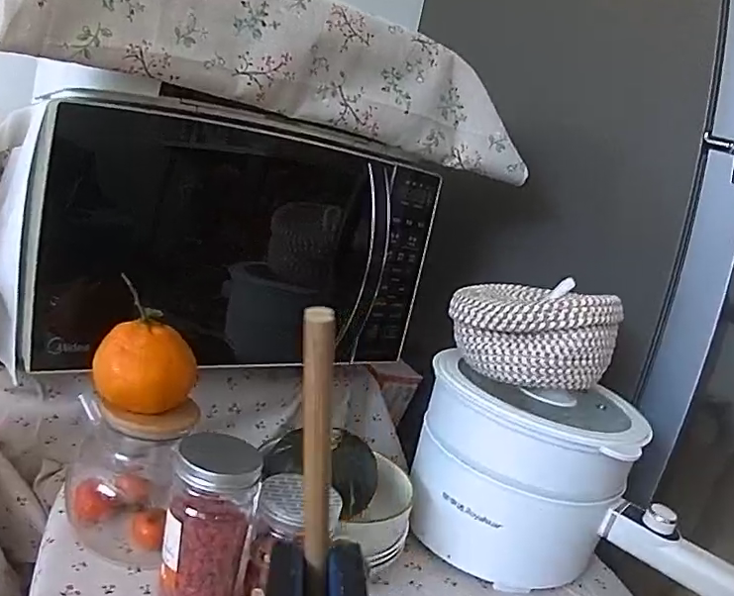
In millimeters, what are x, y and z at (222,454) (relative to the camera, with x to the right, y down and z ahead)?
(-93, 100, 376)

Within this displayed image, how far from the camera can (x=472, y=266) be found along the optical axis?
90.3 cm

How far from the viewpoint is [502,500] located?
507mm

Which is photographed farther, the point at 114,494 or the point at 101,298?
the point at 101,298

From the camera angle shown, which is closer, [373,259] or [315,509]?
[315,509]

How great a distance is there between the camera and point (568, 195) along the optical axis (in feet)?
2.584

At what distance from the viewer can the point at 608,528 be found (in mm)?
521

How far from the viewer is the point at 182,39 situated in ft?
1.505

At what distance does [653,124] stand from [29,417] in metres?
0.781

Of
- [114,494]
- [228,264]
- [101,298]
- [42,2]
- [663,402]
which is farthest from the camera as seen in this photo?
[663,402]

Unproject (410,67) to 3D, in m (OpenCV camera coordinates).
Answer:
(0.050, -0.250, 0.627)

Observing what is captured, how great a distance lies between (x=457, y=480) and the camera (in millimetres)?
532

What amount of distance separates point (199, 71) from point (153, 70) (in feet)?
0.146

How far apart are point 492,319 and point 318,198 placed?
21.5 centimetres

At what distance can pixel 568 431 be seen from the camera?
0.485 m

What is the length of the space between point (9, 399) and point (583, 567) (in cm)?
59.7

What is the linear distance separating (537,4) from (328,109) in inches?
18.37

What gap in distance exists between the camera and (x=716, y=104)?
63.3cm

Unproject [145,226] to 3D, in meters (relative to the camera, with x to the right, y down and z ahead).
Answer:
(-0.193, -0.068, 0.512)

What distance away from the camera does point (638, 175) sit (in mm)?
712

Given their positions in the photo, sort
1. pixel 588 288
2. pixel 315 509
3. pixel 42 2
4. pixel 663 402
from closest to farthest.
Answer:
pixel 315 509 < pixel 42 2 < pixel 663 402 < pixel 588 288

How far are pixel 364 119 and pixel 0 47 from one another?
356mm

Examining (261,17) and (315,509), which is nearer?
(315,509)
